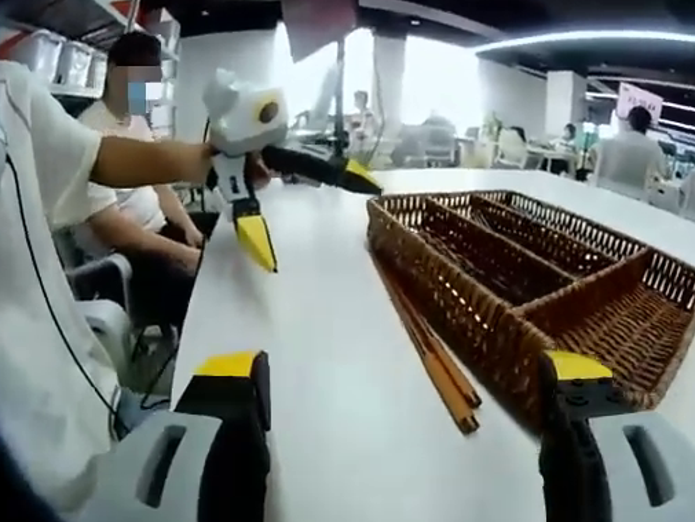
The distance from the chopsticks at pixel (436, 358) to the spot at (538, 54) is 544.3 centimeters.
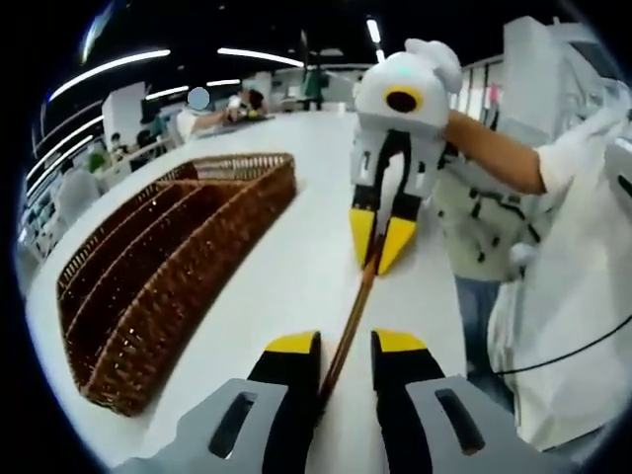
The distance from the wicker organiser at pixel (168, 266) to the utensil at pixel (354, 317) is 13.5 centimeters.
